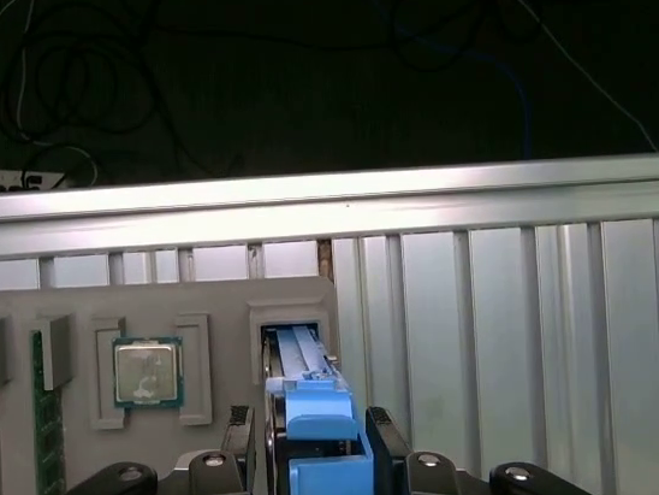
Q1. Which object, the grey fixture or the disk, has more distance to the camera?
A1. grey fixture

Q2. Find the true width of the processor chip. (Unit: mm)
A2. 36

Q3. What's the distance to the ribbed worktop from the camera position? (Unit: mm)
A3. 274

